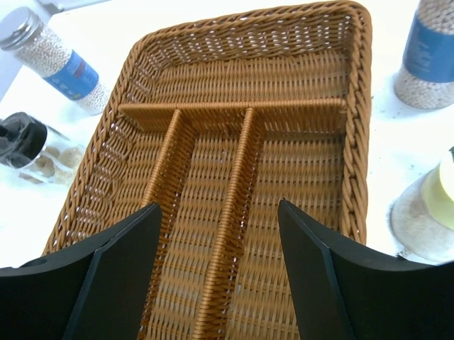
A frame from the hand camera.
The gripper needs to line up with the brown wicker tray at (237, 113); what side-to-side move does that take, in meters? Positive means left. -0.015
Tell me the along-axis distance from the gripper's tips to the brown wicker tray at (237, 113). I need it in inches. 5.8
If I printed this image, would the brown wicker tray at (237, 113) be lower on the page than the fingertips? no
